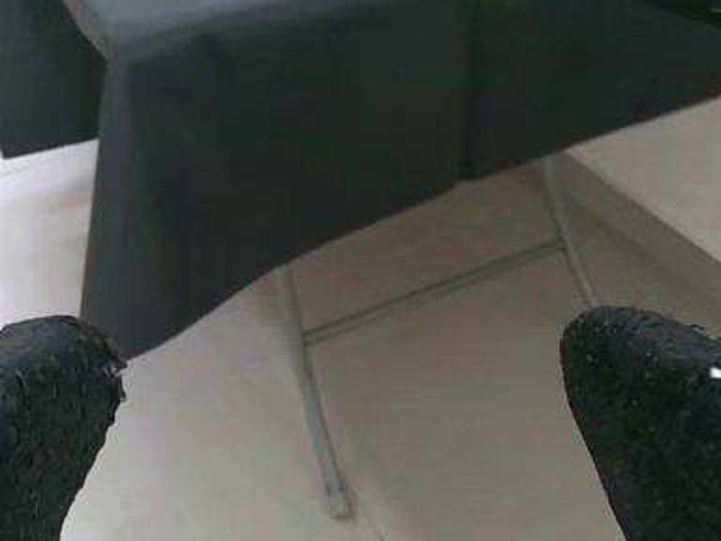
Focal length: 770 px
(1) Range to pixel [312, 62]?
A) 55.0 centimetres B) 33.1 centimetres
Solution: B) 33.1 centimetres
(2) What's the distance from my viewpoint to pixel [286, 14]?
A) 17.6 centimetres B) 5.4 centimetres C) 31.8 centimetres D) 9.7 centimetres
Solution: C) 31.8 centimetres
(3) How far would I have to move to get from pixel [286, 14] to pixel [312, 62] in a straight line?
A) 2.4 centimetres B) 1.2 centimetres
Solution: A) 2.4 centimetres
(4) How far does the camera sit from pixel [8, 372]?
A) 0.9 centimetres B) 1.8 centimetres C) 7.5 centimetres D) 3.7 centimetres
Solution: C) 7.5 centimetres
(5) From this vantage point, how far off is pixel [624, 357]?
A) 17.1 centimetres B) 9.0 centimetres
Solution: B) 9.0 centimetres
